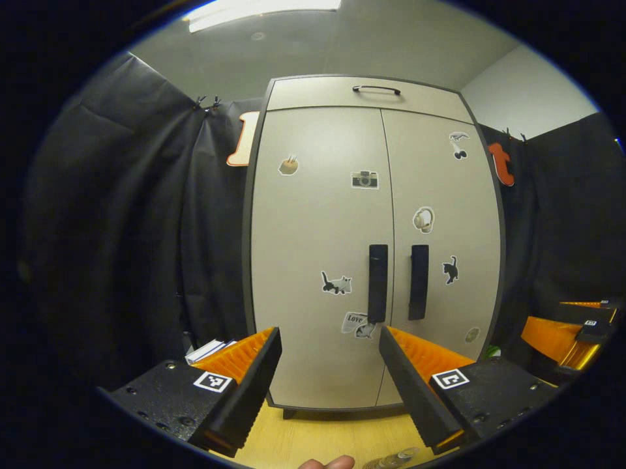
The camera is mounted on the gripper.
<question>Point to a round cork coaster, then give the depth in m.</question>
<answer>Not visible</answer>
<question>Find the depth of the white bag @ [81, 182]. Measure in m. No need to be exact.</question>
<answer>No white bag in this image</answer>
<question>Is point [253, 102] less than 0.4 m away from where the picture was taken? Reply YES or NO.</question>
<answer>NO</answer>
